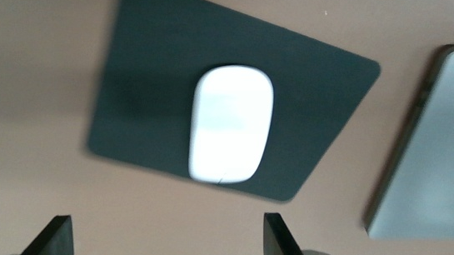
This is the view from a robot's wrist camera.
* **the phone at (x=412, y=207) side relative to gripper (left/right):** right
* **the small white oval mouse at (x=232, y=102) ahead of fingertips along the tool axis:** 99 mm
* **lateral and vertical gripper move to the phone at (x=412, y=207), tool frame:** 238 mm right / 64 mm down
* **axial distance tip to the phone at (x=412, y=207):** 159 mm
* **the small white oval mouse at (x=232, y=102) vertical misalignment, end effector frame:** 50 mm up
